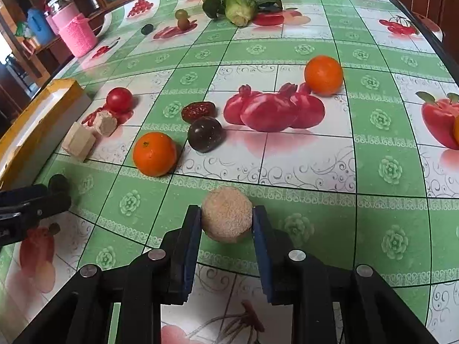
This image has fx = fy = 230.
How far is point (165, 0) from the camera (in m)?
0.475
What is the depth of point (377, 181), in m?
0.128
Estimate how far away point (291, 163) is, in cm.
15.4
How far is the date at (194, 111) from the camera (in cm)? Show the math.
Physical size ≈ 3.1 cm
Edge pixels: (181, 115), (215, 106)
Apparent size = sqrt((215 - 181)^2 + (115 - 106)^2) = 35 px
Distance from the camera = focal length * physical size / apparent size = 230 * 3.1 / 35 = 20.4 cm
